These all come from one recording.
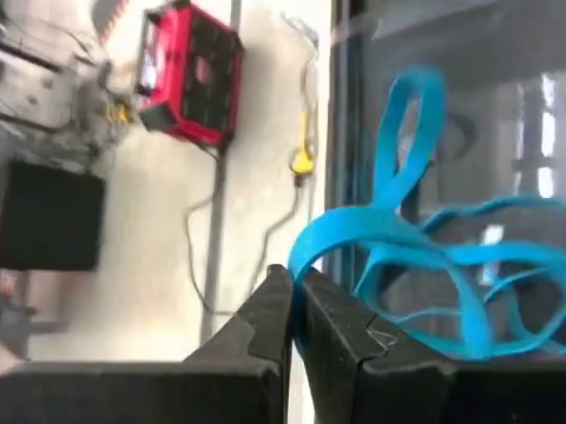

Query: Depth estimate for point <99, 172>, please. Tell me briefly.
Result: I'd say 2.52 meters.
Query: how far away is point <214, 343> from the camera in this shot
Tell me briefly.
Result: 0.06 meters from the camera.
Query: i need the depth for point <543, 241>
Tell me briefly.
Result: Its depth is about 0.25 meters.
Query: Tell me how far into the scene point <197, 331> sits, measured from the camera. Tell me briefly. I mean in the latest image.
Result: Looks like 1.70 meters.
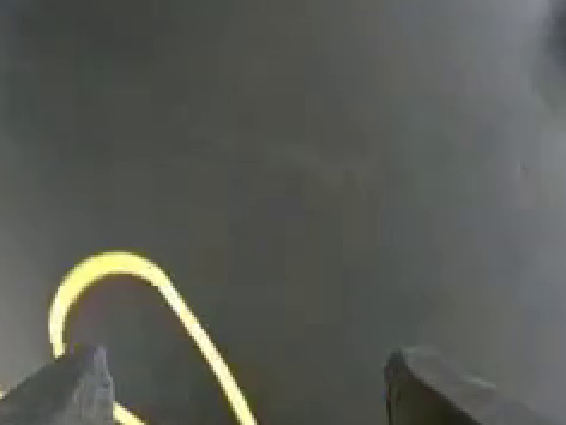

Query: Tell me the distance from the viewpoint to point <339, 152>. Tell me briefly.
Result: Roughly 0.20 meters from the viewpoint.
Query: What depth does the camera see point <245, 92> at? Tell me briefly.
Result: Point <245, 92> sits about 0.20 meters away.
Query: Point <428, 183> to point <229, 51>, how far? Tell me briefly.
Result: It comes to 0.06 meters.
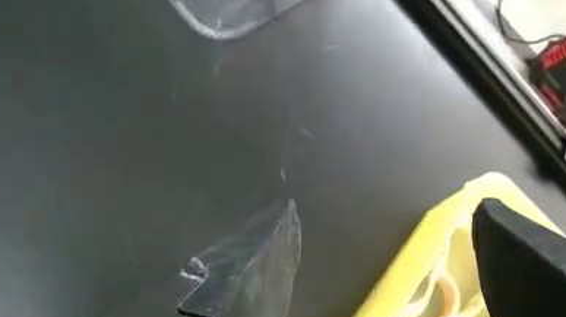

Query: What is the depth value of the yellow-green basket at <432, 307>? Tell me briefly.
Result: It's about 0.32 meters away.
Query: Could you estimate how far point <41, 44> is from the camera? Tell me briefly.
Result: Somewhere near 0.30 meters.
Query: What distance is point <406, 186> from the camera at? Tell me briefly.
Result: I'd say 0.35 meters.
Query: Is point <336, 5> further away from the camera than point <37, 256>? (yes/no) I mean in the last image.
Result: Yes.
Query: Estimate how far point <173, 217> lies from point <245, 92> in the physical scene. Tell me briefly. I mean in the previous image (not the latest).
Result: approx 0.04 meters
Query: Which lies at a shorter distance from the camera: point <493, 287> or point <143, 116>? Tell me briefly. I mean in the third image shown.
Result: Going with point <493, 287>.
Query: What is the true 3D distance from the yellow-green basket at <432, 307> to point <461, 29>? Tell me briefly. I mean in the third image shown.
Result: That's roughly 0.23 meters.
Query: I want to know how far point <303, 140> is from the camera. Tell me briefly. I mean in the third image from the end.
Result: It's 1.46 meters away.
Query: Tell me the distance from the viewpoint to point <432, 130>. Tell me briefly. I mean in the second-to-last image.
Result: Roughly 0.20 meters.
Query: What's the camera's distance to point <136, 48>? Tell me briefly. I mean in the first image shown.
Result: Close to 2.44 meters.
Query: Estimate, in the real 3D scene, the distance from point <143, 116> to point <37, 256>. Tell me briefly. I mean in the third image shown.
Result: Approximately 0.10 meters.
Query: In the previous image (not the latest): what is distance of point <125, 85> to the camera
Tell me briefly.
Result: Looks like 0.19 meters.
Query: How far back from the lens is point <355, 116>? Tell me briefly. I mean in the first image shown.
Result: Roughly 0.34 meters.
